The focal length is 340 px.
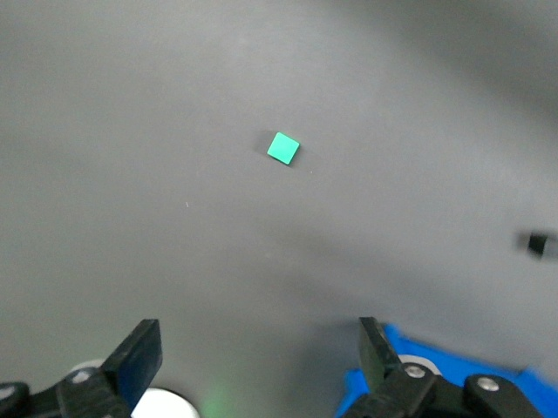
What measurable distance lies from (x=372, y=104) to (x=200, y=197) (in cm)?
31.2

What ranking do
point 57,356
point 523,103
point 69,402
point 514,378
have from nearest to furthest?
1. point 69,402
2. point 523,103
3. point 514,378
4. point 57,356

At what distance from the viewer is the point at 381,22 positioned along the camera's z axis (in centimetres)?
48.6

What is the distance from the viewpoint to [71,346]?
0.65 m

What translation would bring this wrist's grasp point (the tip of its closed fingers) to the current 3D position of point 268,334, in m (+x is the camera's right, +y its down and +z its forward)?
(-0.013, 0.163, 0.457)

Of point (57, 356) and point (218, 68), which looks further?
point (57, 356)

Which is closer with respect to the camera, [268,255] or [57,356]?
[268,255]

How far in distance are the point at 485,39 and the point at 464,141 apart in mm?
146

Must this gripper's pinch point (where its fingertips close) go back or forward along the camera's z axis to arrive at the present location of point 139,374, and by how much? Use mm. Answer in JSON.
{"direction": "back", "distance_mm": 35}

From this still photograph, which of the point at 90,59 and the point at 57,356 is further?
the point at 57,356

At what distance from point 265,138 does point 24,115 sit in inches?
15.42

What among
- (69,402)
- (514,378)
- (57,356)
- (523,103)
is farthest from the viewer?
(57,356)

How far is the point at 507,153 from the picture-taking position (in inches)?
20.62

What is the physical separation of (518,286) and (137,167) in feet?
2.22

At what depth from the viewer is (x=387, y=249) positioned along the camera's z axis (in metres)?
0.57

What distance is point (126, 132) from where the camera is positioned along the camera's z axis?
54.2 centimetres

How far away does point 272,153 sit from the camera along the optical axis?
522mm

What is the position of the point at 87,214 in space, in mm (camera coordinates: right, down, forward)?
(-335, 3, 579)

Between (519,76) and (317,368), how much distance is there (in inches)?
23.18

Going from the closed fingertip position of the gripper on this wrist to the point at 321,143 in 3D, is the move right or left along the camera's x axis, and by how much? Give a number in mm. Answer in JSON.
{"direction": "right", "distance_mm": 73}

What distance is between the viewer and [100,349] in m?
0.65

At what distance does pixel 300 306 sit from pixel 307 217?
0.542ft

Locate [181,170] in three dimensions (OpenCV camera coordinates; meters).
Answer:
(-0.164, -0.070, 0.553)

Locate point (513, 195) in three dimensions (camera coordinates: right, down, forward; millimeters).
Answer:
(374, -28, 539)

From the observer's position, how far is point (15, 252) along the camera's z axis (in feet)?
1.98

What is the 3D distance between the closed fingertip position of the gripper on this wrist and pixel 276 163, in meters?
0.41

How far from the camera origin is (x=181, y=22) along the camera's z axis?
498 mm
